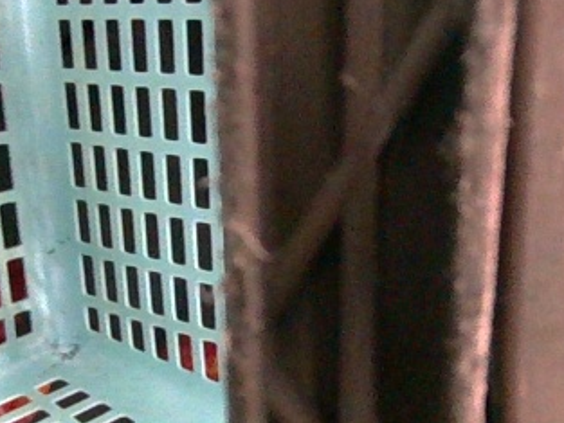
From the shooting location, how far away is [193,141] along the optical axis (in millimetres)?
300

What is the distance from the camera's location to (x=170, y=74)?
0.30 meters

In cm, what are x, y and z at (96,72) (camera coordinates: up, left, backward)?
(6.1, 8.1, -32.2)

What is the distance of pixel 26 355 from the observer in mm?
360

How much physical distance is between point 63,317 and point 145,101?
0.13 m

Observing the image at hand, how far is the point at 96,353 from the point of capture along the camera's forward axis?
0.36 m

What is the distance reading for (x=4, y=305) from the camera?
0.35 metres

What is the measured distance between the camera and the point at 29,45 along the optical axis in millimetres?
329

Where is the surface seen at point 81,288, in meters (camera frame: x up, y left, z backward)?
(-0.039, 0.099, -0.362)

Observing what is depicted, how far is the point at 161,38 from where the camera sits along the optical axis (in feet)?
0.98

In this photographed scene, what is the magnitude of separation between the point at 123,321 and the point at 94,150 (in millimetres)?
83

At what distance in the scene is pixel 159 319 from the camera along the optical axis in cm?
33.7

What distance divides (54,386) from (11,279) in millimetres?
54

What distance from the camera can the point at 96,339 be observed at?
0.36 metres

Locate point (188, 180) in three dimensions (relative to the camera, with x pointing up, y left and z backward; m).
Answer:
(0.013, 0.039, -0.306)
